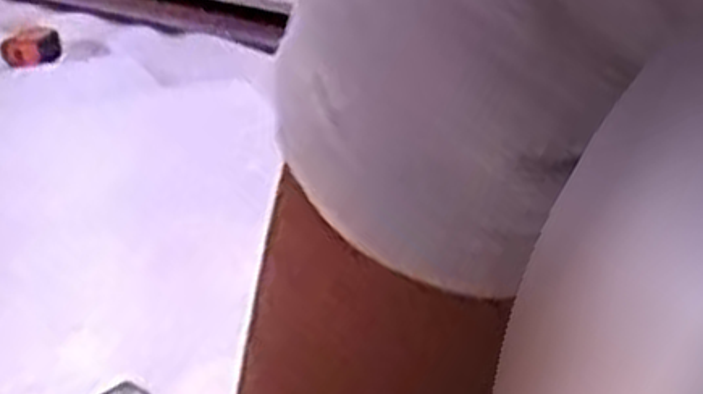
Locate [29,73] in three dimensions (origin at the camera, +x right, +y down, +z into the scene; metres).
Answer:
(-0.384, -0.148, 1.459)

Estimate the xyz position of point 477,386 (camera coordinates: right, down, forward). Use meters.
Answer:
(0.037, 0.056, 0.360)

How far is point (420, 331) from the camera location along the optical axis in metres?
0.352

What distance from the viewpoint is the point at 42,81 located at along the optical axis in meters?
1.456

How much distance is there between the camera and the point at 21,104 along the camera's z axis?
1.403 meters

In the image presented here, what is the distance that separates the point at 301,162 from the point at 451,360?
0.093 metres

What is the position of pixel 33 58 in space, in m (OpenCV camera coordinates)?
(-0.390, -0.169, 1.497)

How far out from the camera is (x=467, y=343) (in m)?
0.358

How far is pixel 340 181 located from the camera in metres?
0.282

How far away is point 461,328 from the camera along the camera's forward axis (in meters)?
0.357

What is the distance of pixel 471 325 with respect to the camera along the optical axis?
14.08 inches

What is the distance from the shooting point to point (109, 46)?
5.151ft

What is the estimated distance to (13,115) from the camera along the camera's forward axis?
138.3 centimetres
